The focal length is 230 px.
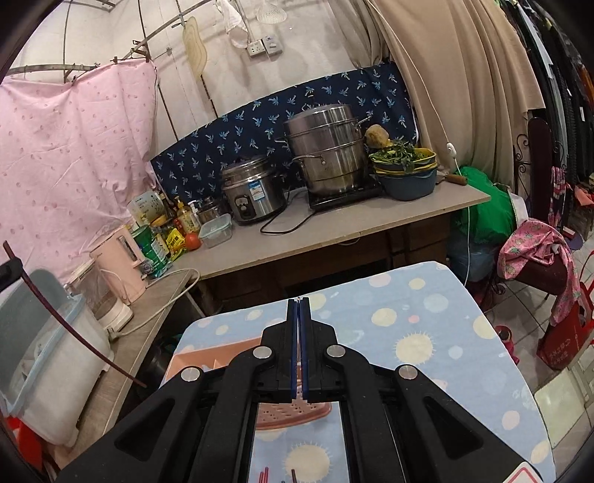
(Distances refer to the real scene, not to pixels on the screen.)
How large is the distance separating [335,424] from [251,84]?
4.566ft

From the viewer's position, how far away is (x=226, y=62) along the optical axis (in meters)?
0.913

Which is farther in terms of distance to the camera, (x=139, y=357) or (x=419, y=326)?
(x=139, y=357)

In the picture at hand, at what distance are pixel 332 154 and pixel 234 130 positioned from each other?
595 millimetres

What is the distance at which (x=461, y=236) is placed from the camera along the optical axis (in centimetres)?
78.4

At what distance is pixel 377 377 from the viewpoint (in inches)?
2.70

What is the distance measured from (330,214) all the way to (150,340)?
0.699m

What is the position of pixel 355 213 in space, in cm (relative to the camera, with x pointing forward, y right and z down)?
(76.0, 19.3, -12.4)

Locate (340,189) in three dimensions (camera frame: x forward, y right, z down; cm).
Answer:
(81.9, 15.5, -22.2)

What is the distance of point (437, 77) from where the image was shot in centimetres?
68.8

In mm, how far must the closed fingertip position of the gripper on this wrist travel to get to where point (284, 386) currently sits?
65

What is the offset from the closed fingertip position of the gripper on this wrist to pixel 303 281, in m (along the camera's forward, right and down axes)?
(0.737, 0.019, 0.083)

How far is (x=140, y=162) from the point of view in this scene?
96.3 centimetres

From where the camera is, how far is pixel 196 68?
2.549 feet

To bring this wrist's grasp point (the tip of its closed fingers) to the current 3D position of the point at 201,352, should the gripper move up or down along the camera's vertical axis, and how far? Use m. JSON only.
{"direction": "down", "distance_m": 0.104}

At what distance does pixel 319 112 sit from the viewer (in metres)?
0.677

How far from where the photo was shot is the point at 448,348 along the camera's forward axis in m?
0.282

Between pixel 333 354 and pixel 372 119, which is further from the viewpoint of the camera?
pixel 372 119

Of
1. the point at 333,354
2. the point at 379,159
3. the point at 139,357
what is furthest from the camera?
the point at 379,159

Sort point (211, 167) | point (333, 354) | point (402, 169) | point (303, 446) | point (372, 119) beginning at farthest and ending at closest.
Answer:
point (211, 167) > point (372, 119) > point (402, 169) > point (303, 446) > point (333, 354)

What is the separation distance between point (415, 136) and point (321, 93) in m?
0.497

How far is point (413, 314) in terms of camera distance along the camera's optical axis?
0.372 meters

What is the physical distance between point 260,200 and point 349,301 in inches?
24.04

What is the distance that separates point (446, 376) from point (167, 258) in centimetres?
105.0

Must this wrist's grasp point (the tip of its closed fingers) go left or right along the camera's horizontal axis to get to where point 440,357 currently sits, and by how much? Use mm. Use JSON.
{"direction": "right", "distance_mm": 218}

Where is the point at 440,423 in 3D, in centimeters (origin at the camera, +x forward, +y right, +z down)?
(4.4, 4.2, 5.2)
